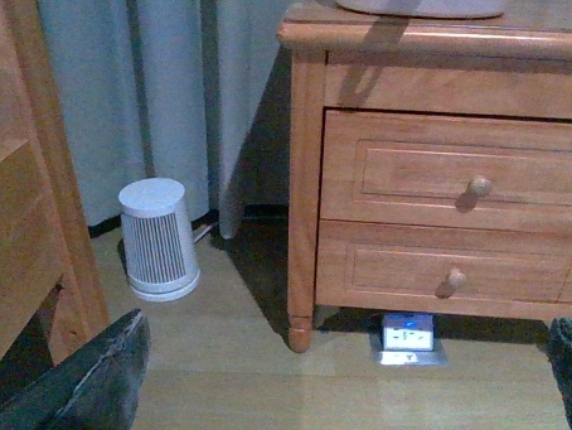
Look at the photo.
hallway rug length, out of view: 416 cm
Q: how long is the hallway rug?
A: The hallway rug is 416 cm long.
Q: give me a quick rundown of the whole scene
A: Indoor room with a wooden drawer unit on the right, more wooden furniture at the left edge and a light blue-grey curtain behind. A white cylindrical appliance with vertical slats stands on the floor by the curtain, and a small flat device with a bright panel sits at the bottom of the drawer unit. Dark gripper fingers show at the lower left and right edges.
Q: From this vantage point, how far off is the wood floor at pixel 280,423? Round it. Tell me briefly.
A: About 69 centimeters.
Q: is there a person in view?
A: No, nobody in view.
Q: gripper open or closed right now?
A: Open.
